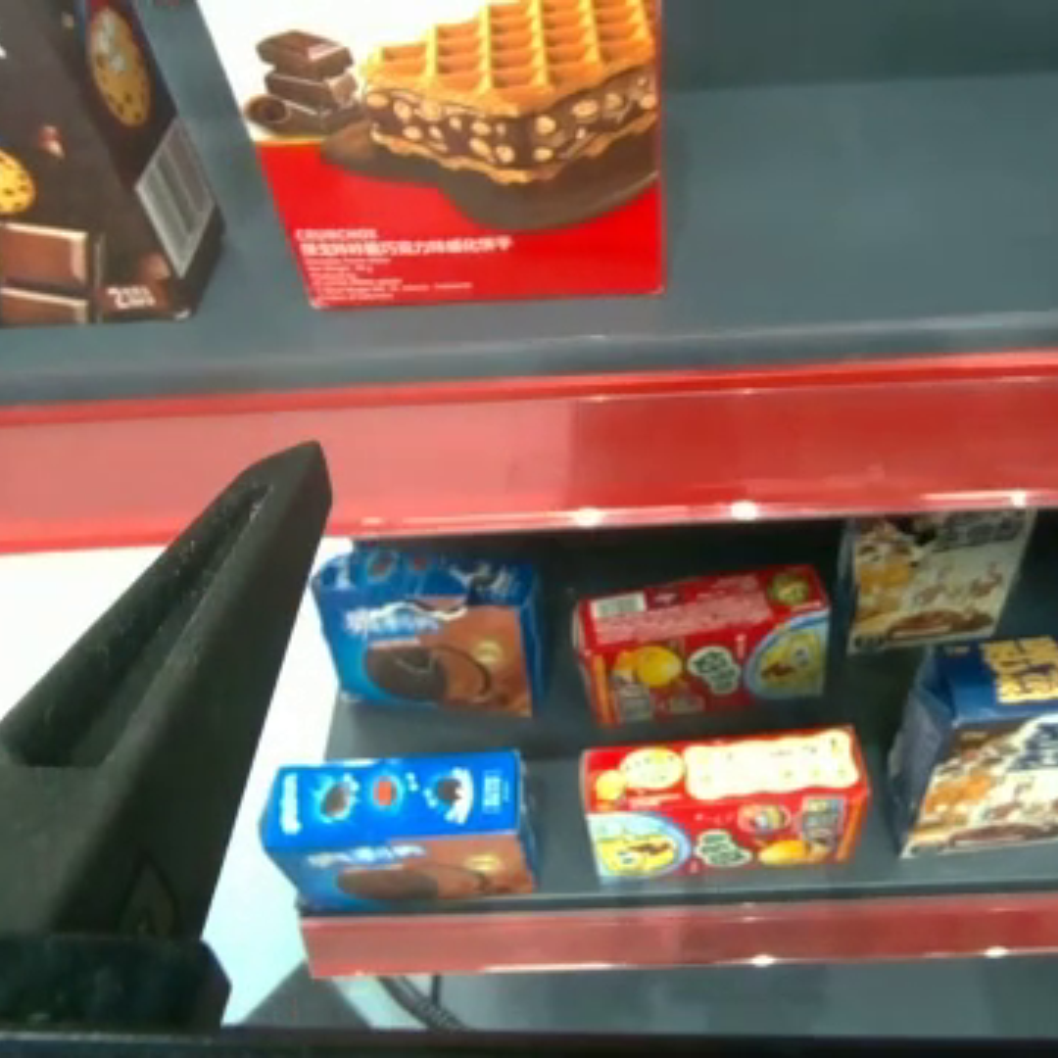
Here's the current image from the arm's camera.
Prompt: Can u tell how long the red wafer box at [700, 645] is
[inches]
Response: 5.7 inches

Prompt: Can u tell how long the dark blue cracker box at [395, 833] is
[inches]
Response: 5.3 inches

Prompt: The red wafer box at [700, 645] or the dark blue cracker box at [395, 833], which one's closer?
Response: the dark blue cracker box

